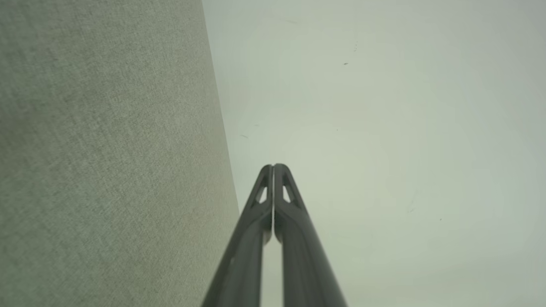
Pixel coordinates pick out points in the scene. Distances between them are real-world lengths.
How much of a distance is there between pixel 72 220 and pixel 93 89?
85 millimetres

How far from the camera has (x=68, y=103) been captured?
13.8 centimetres

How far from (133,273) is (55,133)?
12.0cm

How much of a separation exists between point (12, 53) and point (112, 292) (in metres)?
0.16

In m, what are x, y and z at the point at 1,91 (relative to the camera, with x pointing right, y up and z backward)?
(-0.125, 0.029, -0.104)

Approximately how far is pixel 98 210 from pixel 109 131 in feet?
0.18

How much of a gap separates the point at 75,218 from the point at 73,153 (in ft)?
0.13

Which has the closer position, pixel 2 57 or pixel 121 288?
pixel 2 57

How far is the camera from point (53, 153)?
0.13 m

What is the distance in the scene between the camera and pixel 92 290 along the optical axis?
0.15m

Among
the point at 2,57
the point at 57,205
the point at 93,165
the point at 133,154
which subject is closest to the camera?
the point at 2,57

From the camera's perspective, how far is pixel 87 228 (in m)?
0.15

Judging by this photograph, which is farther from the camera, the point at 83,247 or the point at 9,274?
the point at 83,247

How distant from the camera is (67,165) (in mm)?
135

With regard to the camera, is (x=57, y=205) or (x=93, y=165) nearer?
(x=57, y=205)

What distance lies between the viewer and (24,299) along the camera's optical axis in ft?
0.37

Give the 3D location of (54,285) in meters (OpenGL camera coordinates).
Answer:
(-0.127, -0.076, -0.128)

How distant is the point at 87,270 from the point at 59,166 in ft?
0.24

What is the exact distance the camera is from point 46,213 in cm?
12.3

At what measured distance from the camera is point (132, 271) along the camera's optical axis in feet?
0.60

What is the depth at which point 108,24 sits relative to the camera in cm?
16.7

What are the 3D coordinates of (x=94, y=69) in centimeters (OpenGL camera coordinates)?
(-11.8, 5.6, -15.6)

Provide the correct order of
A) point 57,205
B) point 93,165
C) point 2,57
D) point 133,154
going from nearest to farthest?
point 2,57 < point 57,205 < point 93,165 < point 133,154
